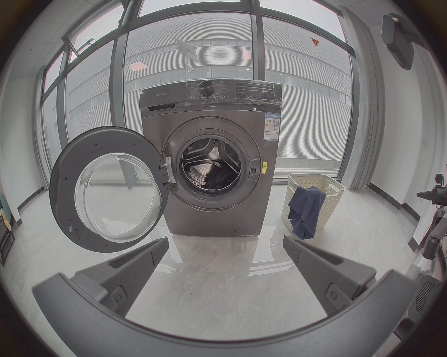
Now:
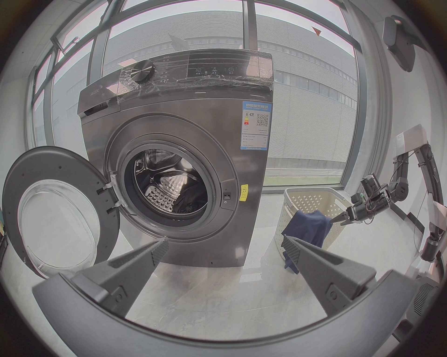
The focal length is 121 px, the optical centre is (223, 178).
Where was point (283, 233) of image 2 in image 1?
[289, 204]
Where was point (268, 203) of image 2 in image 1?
[275, 191]
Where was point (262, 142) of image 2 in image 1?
[275, 136]
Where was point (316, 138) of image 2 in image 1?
[314, 137]
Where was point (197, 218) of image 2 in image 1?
[227, 191]
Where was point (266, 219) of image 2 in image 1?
[273, 203]
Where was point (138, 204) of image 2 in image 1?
[182, 182]
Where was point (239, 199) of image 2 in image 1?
[261, 172]
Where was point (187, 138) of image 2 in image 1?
[232, 132]
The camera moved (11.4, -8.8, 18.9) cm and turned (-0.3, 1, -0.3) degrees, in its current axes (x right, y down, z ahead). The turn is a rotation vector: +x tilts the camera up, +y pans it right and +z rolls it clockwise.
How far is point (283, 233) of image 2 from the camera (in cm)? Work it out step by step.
Same point in image 1: (289, 204)
Lens distortion: too large to triangulate
Estimated depth ~ 47.1 cm
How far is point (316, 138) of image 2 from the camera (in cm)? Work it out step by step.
Same point in image 1: (314, 137)
Lens distortion: too large to triangulate
Estimated depth ~ 104.1 cm
